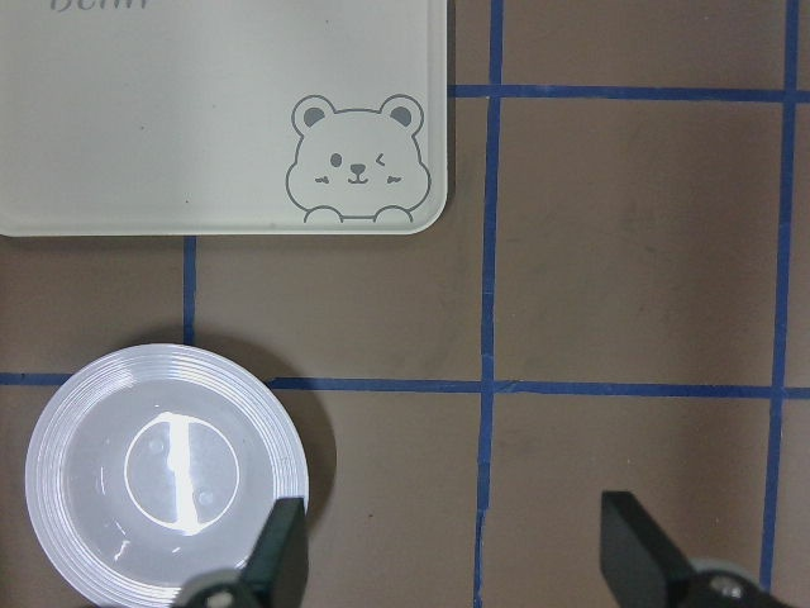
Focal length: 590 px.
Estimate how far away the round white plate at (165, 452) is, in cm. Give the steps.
Actual span ≈ 22.0 cm
Edges: (37, 535), (279, 401)
Span in pixels = √((279 − 37)² + (535 − 401)²) = 277 px
Depth = focal length × actual span / span in pixels = 590 × 22.0 / 277 = 46.9 cm
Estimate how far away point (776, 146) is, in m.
0.47
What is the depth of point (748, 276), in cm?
47.4
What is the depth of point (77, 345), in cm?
48.4
